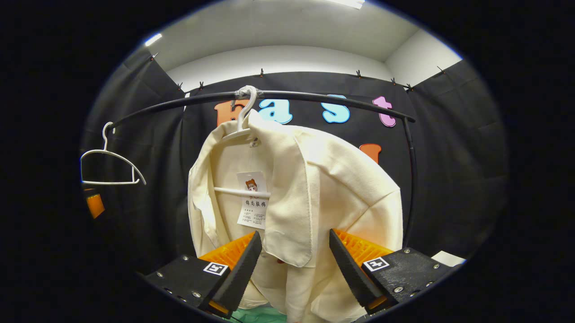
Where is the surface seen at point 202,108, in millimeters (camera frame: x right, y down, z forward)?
(-752, -557, 977)

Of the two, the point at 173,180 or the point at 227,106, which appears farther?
the point at 227,106

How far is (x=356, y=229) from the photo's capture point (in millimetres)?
121

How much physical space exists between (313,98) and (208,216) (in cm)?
30.7

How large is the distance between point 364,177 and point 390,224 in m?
0.06

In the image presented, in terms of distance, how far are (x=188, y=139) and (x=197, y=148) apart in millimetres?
141

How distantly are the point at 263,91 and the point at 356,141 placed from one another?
82.7cm

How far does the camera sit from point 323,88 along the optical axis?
970 mm

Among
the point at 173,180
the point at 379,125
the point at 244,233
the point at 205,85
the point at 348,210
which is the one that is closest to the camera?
the point at 348,210

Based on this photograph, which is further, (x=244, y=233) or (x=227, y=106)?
(x=227, y=106)

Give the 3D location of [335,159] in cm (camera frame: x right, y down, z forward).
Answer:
(4.6, -0.7, 13.9)

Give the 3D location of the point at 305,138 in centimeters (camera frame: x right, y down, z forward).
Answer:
(1.8, -3.3, 15.4)

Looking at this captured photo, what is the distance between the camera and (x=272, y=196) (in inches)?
6.47

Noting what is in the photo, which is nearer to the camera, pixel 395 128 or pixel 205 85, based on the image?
pixel 395 128

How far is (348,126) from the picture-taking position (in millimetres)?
900

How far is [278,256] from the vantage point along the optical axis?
132 millimetres

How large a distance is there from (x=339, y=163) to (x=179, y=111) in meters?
1.39

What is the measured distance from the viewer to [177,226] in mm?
694

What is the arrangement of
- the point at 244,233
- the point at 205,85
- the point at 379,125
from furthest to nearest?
the point at 205,85
the point at 379,125
the point at 244,233

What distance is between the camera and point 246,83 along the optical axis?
99.6 cm

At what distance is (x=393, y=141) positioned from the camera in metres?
0.88

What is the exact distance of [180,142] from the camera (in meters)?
0.92

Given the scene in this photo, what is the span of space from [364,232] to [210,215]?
21.6 cm
